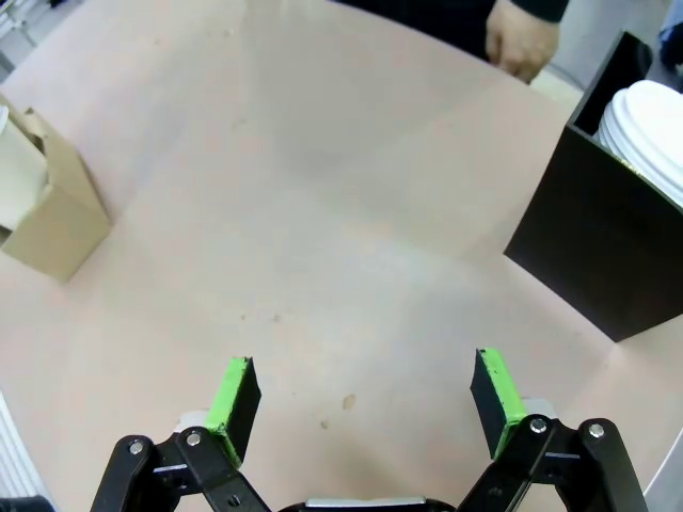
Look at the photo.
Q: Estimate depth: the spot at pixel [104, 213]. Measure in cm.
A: 32.7 cm
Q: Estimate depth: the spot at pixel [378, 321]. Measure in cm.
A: 25.9 cm
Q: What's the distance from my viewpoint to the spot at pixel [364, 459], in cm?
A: 22.9 cm
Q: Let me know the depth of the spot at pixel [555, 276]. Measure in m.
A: 0.227 m
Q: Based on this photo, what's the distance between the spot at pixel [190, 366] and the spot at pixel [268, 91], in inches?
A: 10.5 in
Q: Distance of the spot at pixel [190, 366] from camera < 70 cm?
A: yep
